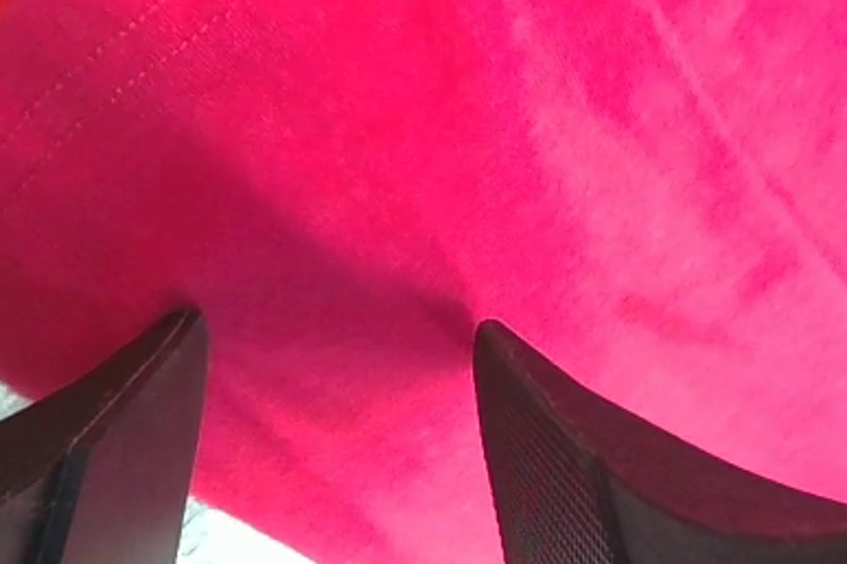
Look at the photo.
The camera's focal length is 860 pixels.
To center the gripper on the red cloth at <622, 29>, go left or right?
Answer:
right
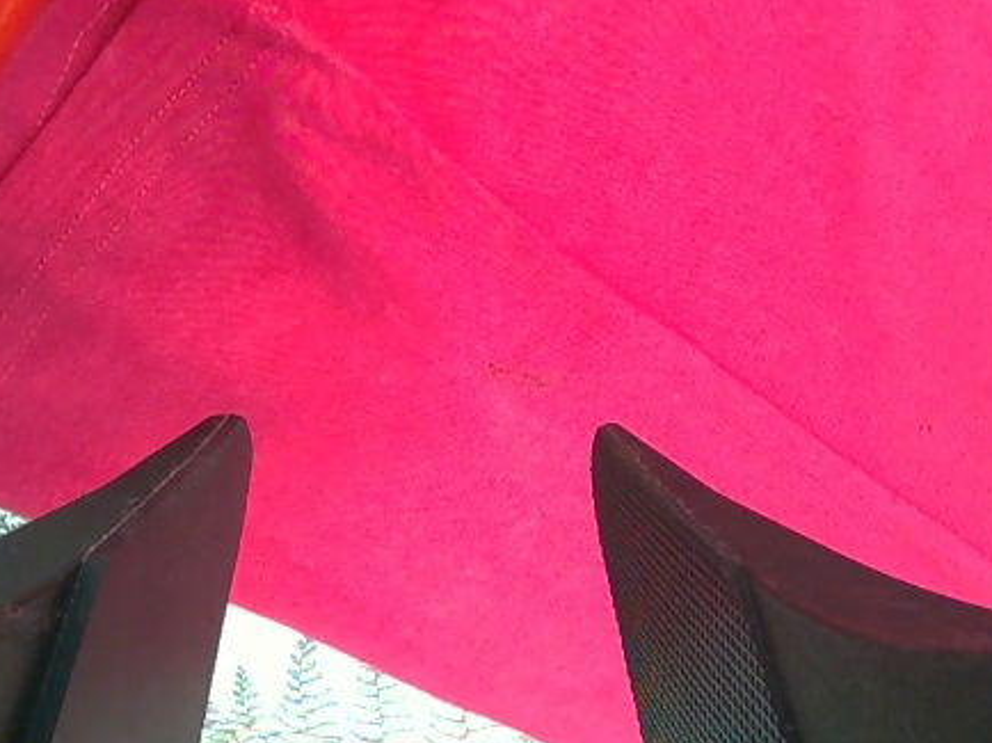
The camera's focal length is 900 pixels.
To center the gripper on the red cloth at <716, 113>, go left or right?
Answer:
right
